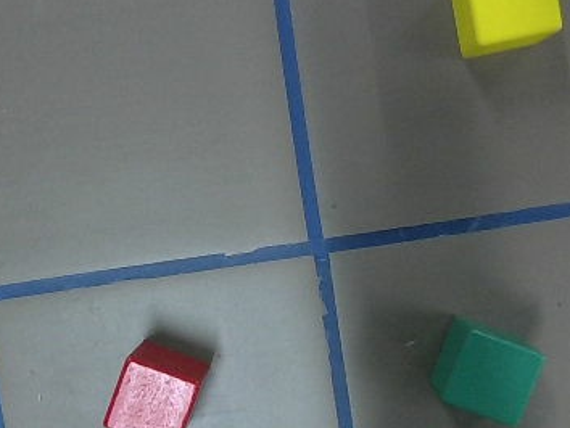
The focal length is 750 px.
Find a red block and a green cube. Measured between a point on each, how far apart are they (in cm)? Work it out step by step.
Red block: at (160, 380), depth ≈ 47.0 cm
Green cube: at (485, 372), depth ≈ 45.6 cm
Difference across the image ≈ 19.9 cm
Depth difference = 47.0 - 45.6 = 1.4 cm
Straight-line distance = √(difference across the image² + depth difference²) = √(19.9² + 1.4²) = 19.9 cm
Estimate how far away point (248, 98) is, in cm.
48.4
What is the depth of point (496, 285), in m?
0.501
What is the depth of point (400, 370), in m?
0.514
